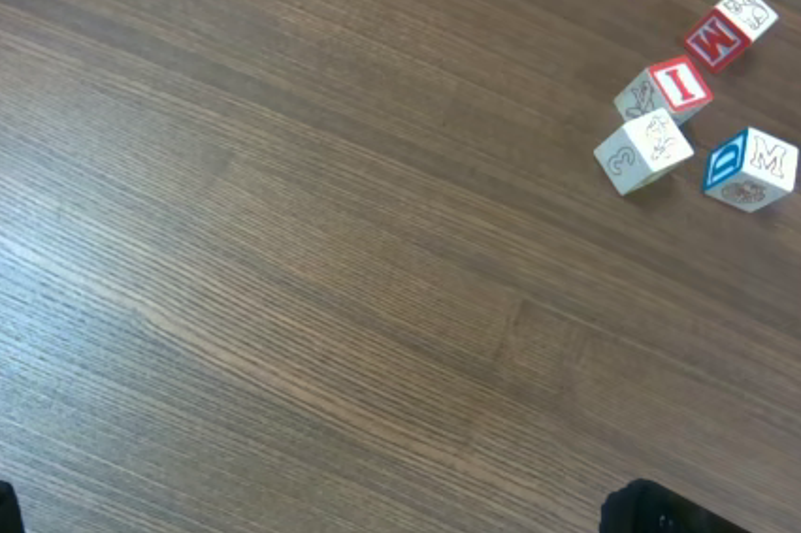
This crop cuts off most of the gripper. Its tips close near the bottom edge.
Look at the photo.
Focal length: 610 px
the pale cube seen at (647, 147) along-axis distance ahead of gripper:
25 cm
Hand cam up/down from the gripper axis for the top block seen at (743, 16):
up
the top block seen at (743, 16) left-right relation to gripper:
right
